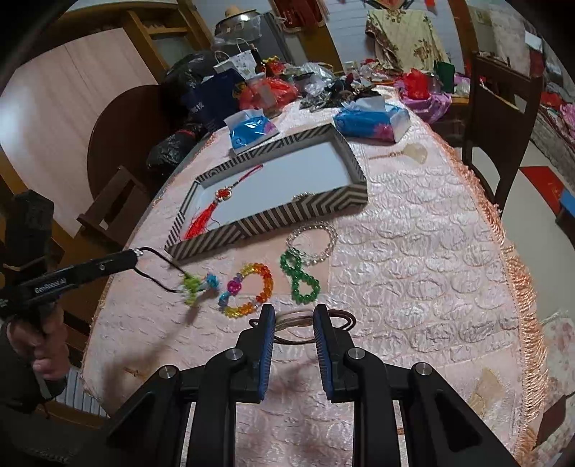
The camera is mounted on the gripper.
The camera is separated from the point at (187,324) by 26.7 cm.
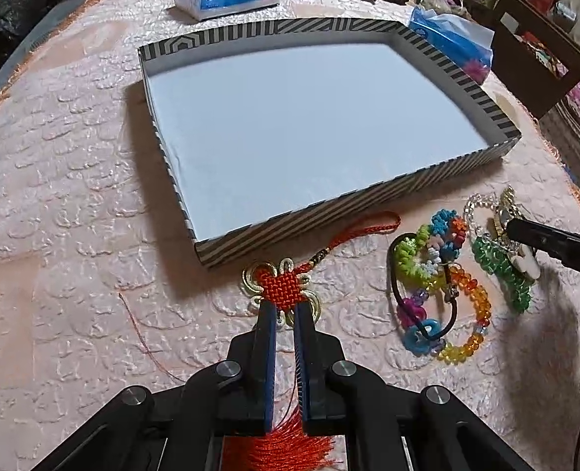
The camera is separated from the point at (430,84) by 31.0 cm.
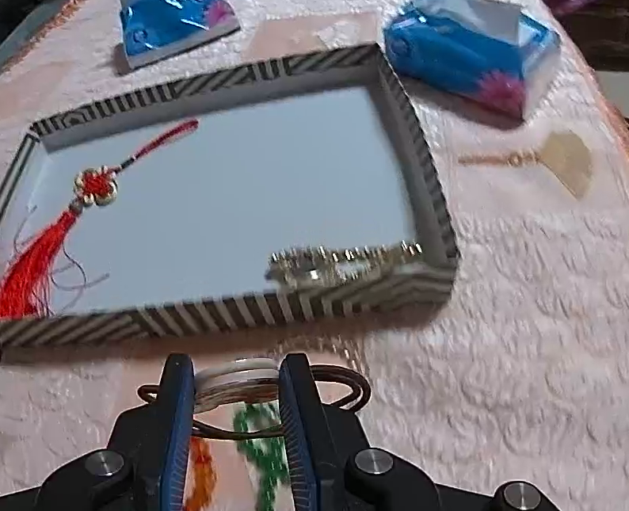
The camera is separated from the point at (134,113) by 40.7 cm.
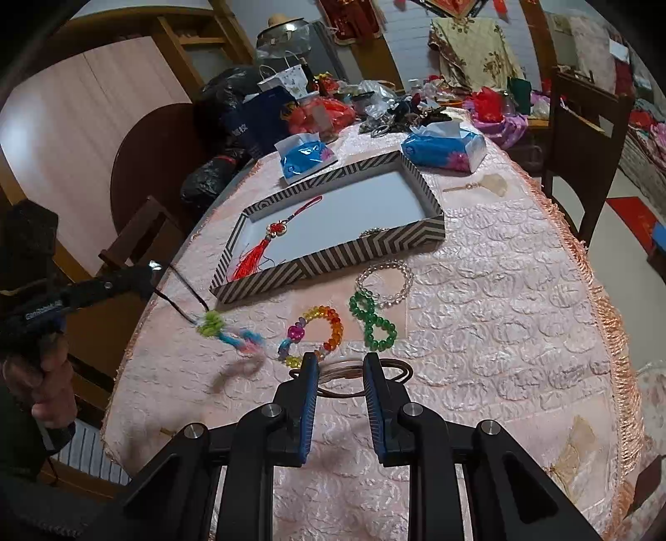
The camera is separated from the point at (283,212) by 47.6 cm.
